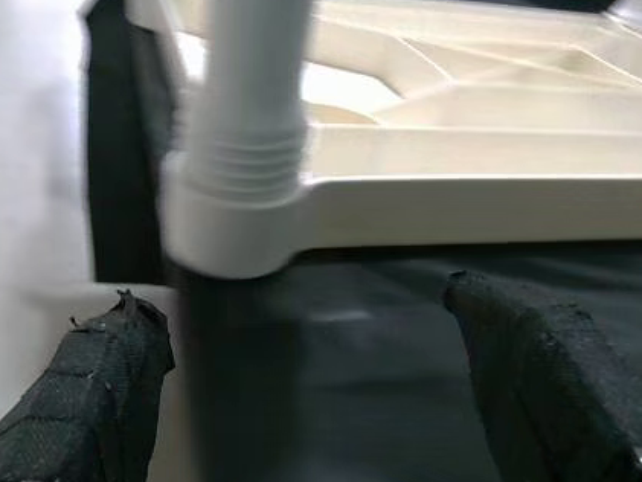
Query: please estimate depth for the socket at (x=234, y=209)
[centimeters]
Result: Roughly 18.9 cm
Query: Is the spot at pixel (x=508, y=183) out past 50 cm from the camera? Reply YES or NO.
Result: NO
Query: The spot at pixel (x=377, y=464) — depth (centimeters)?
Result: Roughly 14.8 cm
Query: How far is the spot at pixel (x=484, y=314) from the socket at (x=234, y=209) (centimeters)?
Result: Roughly 11.0 cm
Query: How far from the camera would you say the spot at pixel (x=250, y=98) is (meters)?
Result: Roughly 0.174 m
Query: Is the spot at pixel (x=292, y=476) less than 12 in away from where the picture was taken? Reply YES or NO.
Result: YES
